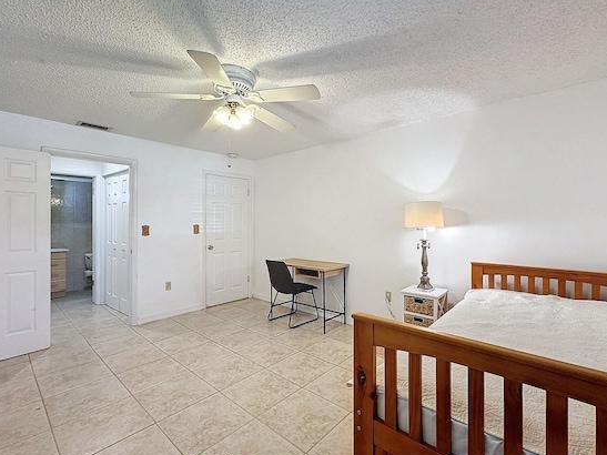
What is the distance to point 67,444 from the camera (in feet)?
5.75

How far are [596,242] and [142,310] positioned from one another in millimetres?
4501

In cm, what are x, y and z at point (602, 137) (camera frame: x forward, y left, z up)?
(210, -219, 66)

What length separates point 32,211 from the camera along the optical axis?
2.93 m

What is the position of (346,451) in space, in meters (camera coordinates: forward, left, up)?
(1.66, -0.24, -1.22)

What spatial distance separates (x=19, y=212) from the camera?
2852 mm

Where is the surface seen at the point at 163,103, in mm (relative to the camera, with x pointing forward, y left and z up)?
(2591, 1199, 1070)

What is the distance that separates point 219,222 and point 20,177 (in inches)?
85.6

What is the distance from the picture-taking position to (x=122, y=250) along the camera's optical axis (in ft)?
13.4

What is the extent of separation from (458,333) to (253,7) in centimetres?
191

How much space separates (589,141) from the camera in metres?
2.14

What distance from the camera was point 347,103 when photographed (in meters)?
2.55

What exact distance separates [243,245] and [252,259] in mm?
276

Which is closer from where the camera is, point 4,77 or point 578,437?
point 578,437

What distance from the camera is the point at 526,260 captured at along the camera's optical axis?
7.96 feet

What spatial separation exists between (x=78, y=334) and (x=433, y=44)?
426cm

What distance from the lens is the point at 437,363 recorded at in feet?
3.52

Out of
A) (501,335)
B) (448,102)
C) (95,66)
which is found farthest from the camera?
(448,102)

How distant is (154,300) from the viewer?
3.84 metres

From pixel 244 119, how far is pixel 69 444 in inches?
85.8

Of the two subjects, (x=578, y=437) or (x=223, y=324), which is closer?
(x=578, y=437)

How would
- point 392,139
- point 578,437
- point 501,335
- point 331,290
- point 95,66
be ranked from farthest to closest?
point 331,290
point 392,139
point 95,66
point 501,335
point 578,437

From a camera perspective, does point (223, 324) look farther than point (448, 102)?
Yes
